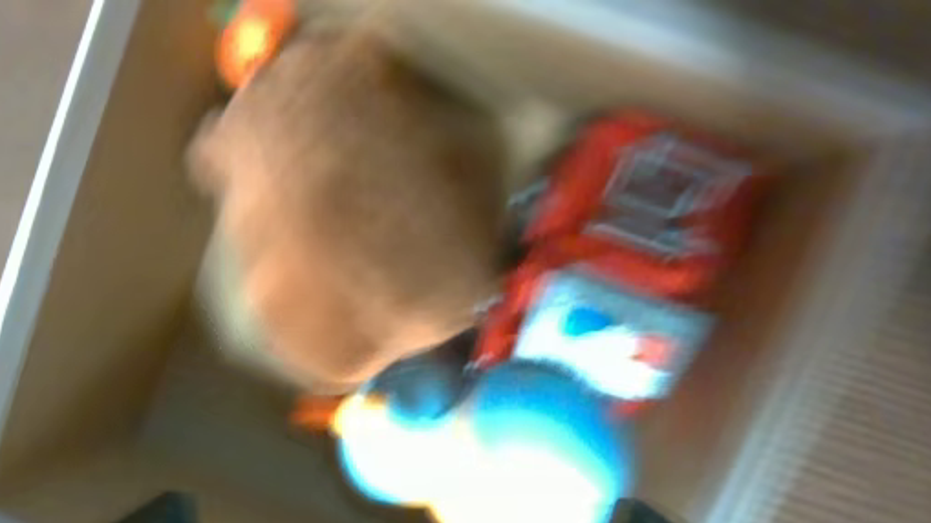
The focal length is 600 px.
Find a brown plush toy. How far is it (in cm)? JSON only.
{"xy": [346, 158], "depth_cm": 16.4}
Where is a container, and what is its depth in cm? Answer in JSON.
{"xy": [110, 412], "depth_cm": 22.2}
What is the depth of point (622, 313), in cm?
16.6
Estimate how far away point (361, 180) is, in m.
0.162
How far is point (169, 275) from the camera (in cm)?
22.5
